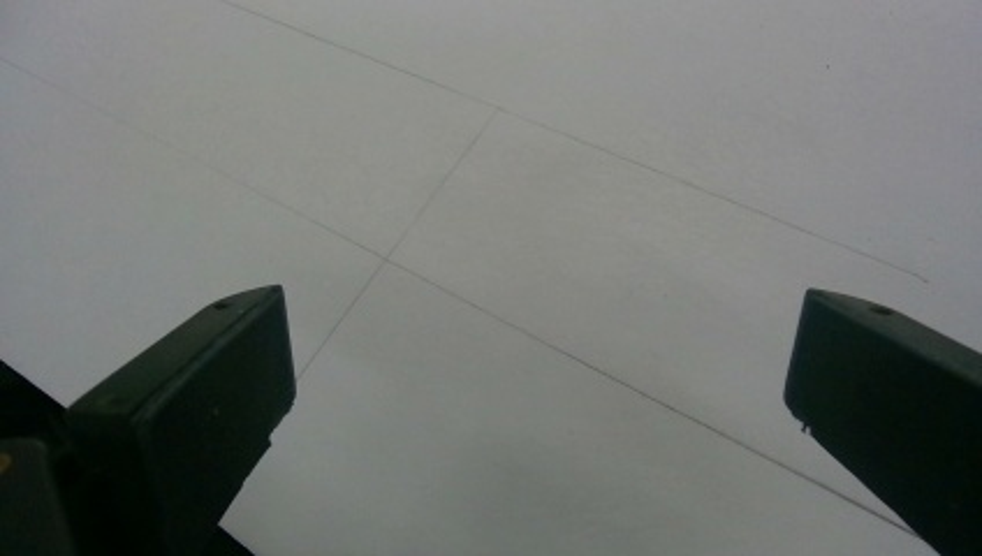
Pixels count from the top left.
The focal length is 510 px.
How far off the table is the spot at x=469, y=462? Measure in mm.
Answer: 0mm
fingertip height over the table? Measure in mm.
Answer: 78mm
